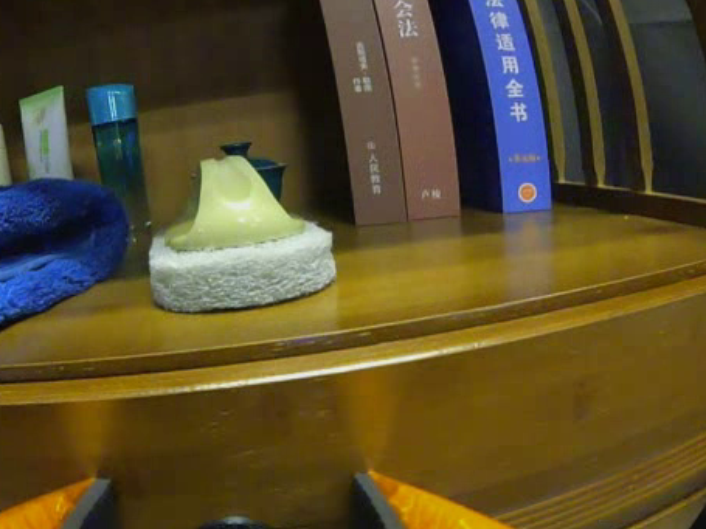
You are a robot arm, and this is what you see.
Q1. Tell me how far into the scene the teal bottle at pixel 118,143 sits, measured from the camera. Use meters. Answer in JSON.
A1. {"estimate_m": 0.369}

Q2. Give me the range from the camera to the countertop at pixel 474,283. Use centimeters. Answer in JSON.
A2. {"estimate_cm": 18.5}

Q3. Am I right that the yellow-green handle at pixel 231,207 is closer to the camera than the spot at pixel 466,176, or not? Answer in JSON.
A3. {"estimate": true}

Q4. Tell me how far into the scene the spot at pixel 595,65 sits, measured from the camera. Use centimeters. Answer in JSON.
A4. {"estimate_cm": 30.6}

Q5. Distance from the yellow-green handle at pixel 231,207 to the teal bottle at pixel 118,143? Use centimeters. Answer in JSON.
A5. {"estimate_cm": 24.0}

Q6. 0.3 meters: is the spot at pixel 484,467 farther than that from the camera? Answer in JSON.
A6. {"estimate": false}

